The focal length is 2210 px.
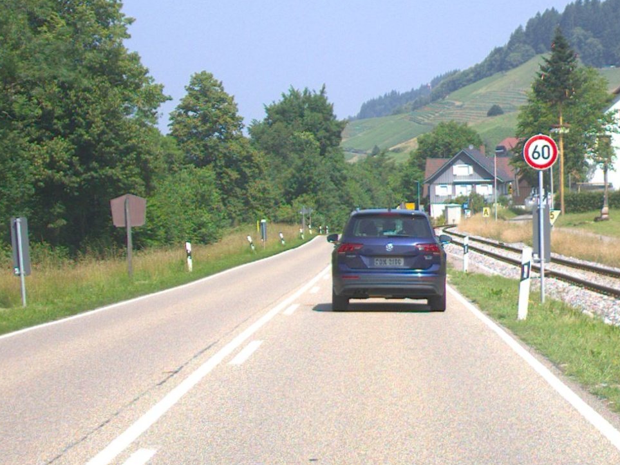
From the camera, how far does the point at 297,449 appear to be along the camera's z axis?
14.7m

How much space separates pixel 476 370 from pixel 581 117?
15603 mm

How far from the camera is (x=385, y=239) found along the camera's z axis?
110 feet

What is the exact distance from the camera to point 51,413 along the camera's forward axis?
17.8m

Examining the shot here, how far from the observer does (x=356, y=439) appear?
1544 centimetres

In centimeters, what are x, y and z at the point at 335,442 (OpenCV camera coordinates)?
(17, 144, 1526)

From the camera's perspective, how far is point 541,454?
1457cm

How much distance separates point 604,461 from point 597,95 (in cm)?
2414

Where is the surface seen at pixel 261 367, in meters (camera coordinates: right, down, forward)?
(-0.50, 1.40, 23.13)

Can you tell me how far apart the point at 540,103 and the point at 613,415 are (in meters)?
20.6

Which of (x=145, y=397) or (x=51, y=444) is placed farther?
(x=145, y=397)

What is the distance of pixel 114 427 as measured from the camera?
16.4 m

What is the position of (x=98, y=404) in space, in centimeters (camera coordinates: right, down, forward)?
(-176, 143, 1856)

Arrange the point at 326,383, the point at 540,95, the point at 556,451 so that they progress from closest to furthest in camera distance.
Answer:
the point at 556,451 → the point at 326,383 → the point at 540,95

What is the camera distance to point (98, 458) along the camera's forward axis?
46.8ft

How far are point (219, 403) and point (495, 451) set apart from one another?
418 cm

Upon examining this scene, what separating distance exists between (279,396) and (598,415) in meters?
3.24

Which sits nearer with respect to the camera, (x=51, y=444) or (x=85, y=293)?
(x=51, y=444)

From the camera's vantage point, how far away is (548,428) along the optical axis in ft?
53.6

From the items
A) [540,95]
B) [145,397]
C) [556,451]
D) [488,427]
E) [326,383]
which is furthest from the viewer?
[540,95]

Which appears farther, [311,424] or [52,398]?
[52,398]

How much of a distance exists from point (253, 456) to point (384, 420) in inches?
105

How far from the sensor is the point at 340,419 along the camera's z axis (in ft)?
55.6
